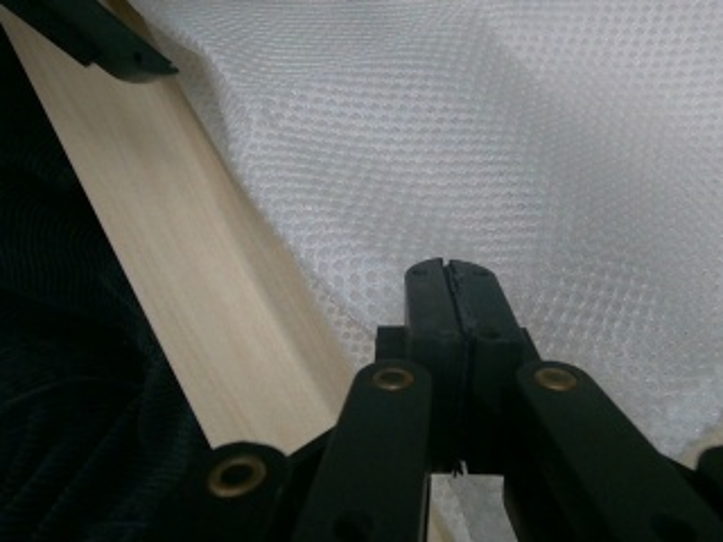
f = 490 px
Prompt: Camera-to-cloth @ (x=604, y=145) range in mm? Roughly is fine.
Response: roughly 167 millimeters

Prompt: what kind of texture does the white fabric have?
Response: a mesh of tiny holes

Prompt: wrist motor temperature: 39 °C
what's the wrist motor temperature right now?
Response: 39 °c

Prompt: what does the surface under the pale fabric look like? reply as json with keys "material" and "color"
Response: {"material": "wood or wood-look", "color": "light tan"}

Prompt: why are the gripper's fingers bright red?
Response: they're not red, the gripper's fingers are black.

